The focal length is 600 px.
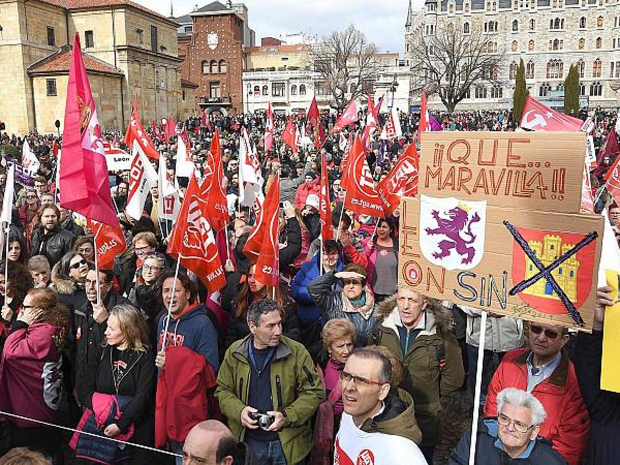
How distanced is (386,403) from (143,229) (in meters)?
5.59

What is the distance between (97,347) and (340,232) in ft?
13.6

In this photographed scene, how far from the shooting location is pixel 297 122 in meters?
28.7

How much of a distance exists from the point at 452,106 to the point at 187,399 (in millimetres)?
58628

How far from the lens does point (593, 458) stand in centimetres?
311

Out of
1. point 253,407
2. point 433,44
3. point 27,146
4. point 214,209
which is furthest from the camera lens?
point 433,44

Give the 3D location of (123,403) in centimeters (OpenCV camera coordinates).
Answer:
(-123, 113, 388)

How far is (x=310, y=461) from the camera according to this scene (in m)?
3.86

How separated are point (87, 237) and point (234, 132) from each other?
89.0 feet

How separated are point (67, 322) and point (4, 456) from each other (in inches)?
70.2

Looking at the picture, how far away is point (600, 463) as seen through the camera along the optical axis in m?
3.08

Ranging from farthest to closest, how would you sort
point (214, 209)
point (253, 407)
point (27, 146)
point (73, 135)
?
point (27, 146), point (214, 209), point (73, 135), point (253, 407)

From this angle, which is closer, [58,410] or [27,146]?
[58,410]

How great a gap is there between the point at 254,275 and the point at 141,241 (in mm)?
1713

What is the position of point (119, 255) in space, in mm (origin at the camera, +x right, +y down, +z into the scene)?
(-2145, 259, 6603)

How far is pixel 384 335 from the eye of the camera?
4.19m

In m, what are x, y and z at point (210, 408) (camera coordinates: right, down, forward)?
(-0.70, 1.24, 4.15)

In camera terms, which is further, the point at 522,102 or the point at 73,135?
the point at 522,102

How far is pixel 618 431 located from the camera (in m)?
3.04

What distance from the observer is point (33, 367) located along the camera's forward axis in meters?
4.12

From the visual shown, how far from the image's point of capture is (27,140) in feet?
43.2

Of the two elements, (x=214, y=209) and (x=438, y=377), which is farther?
(x=214, y=209)

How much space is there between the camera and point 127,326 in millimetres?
3869
